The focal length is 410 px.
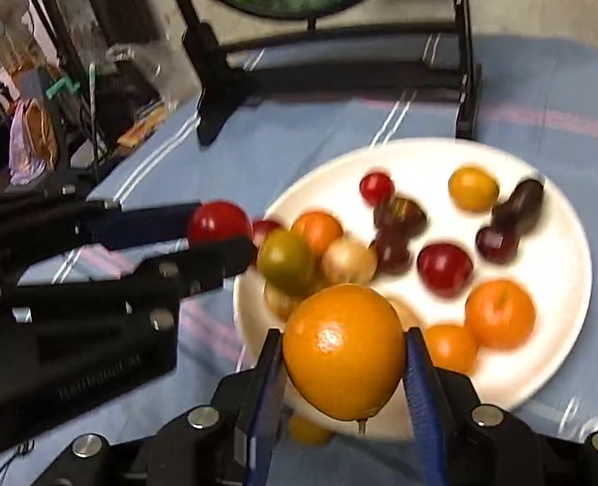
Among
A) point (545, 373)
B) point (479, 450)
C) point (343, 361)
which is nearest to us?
point (479, 450)

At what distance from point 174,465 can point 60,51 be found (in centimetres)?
213.2

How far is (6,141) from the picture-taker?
2.724m

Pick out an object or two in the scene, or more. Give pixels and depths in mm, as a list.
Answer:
- red fruit (219, 223): 173 mm

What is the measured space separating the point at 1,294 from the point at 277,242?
0.180 metres

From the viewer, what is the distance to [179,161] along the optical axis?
52.0cm

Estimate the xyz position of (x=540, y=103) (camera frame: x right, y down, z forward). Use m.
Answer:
(0.254, -0.151, 0.358)

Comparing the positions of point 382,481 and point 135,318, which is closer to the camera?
point 135,318

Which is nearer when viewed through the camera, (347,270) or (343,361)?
(343,361)

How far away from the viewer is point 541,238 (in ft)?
0.845

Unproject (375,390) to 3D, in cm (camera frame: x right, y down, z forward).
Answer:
(2.0, 4.0, 10.2)

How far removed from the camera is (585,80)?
35.3 centimetres

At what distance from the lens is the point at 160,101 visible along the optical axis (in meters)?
1.375

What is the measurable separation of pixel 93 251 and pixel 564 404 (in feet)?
1.594

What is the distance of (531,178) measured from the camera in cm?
25.6

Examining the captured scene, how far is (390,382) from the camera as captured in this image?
10.5 cm

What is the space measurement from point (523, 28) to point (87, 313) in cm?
109.7

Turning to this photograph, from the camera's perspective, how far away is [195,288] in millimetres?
145
